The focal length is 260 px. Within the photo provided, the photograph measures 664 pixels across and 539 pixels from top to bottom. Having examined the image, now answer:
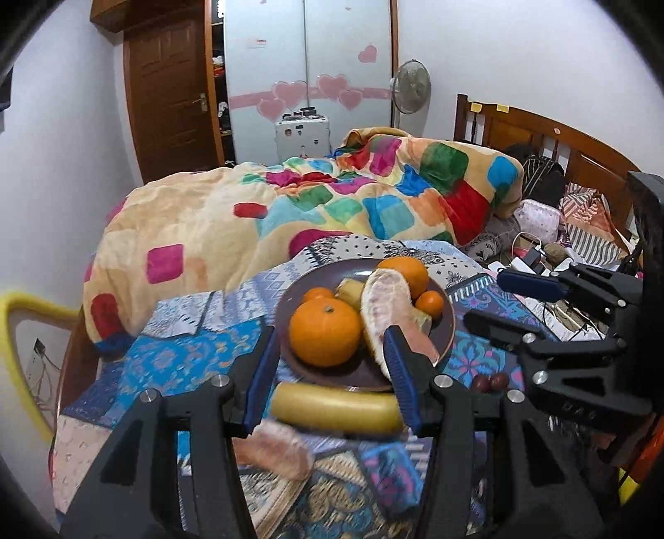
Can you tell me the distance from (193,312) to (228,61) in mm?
1914

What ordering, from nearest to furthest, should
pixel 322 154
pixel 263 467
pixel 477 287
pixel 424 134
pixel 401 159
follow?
pixel 263 467
pixel 477 287
pixel 401 159
pixel 322 154
pixel 424 134

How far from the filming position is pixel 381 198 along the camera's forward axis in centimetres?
62.0

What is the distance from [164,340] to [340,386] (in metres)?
0.283

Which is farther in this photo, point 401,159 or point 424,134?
point 424,134

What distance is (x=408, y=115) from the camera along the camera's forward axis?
1689mm

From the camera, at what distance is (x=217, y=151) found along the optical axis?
1.629m

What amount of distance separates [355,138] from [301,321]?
1.017 metres

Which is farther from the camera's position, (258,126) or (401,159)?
(258,126)

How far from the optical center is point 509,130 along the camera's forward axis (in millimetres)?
1016

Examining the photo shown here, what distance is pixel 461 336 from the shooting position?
0.250 meters

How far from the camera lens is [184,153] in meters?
1.985

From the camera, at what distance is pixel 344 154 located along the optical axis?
1053 mm

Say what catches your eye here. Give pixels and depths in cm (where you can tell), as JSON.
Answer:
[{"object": "peeled pomelo segment", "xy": [384, 307], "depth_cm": 22.3}, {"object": "wooden headboard", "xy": [539, 137]}, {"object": "rumpled multicoloured blanket", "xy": [290, 207], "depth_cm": 53.9}, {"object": "dark plate", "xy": [446, 331], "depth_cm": 23.7}, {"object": "banana", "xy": [336, 408], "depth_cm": 17.5}]

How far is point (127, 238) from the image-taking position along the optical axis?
46.4 cm

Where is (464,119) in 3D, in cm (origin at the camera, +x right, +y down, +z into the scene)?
(85.8, -96.3, 129.3)

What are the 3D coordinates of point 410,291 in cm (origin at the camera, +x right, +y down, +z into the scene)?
(8.2, 2.6, 26.2)

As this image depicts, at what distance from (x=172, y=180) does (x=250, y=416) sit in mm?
902
